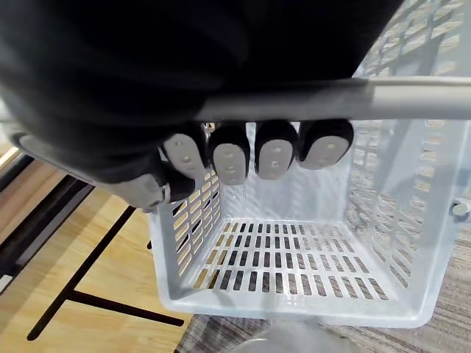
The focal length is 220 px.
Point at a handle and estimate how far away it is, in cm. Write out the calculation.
Position in the image: (419, 107)
Opposite edges: (332, 81), (333, 118)
Span in pixels = sqrt((333 - 332)**2 + (118 - 81)**2) = 37 px
Actual span ~ 1.1 cm
Depth = focal length * actual span / span in pixels = 220 * 1.1 / 37 = 6.5 cm
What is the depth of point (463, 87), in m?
0.065
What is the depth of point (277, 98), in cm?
7.2
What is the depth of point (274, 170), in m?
0.090
